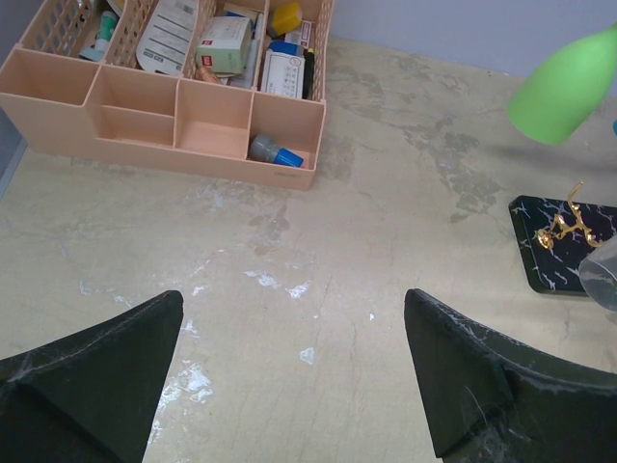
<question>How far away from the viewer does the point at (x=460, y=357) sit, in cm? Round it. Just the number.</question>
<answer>10</answer>
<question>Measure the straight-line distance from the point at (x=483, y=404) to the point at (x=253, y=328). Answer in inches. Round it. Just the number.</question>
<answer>13</answer>
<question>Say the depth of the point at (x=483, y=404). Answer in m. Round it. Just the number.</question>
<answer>0.08</answer>
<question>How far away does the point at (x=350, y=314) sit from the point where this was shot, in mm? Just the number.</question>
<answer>417</answer>
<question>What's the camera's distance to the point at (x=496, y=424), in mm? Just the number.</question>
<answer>77</answer>
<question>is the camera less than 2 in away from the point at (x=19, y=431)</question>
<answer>no</answer>
